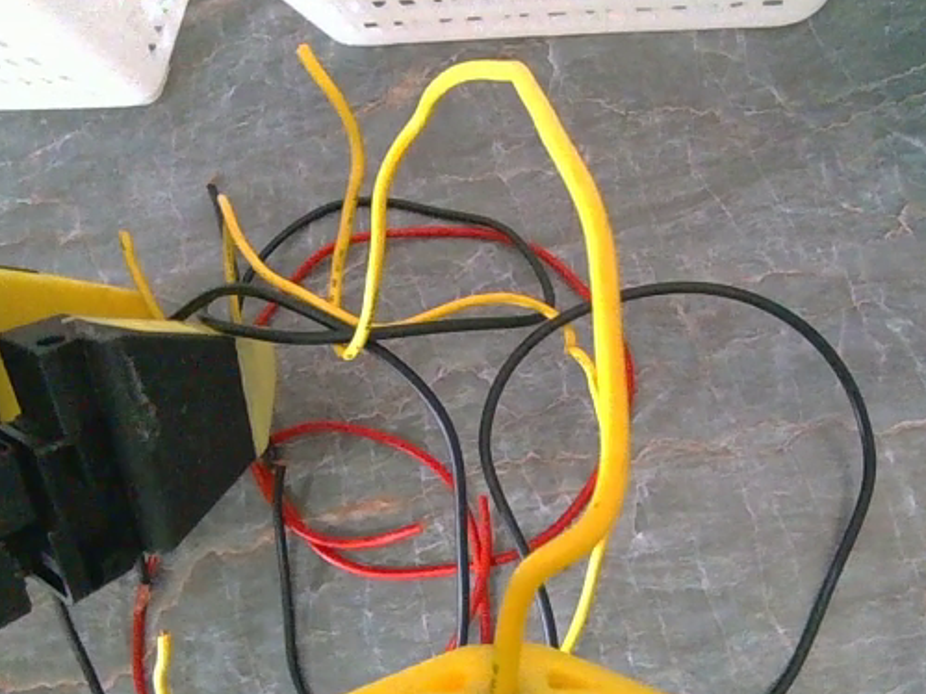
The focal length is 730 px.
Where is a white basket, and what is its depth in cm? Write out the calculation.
Position in the image: (362, 6)
Edge pixels: (292, 6), (819, 6)
Size in pixels = 819 - 292 = 527 px
Real size ≈ 18.7 cm
Depth = focal length · real size / size in pixels = 730 · 18.7 / 527 = 25.9 cm
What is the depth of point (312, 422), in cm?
26.0
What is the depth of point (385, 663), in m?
0.23
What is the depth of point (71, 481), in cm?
16.3
